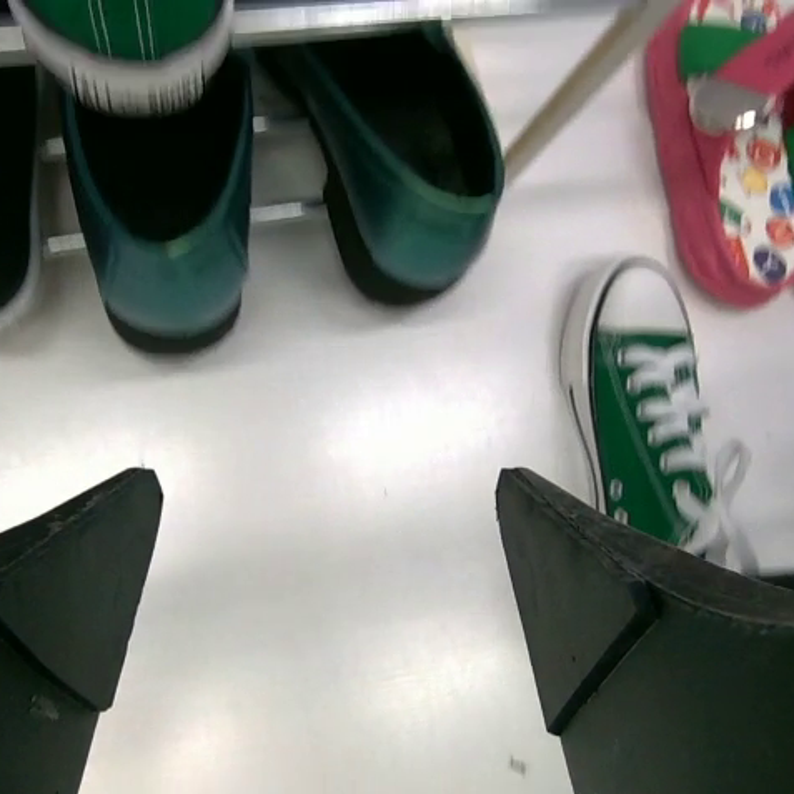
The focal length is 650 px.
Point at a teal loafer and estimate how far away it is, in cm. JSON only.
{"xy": [393, 104], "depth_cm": 31.9}
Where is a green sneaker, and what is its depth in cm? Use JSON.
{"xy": [132, 57], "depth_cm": 18.5}
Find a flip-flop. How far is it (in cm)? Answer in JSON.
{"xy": [738, 183], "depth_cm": 45.1}
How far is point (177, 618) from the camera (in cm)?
36.6
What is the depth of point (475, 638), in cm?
40.1
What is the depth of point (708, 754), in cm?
6.8
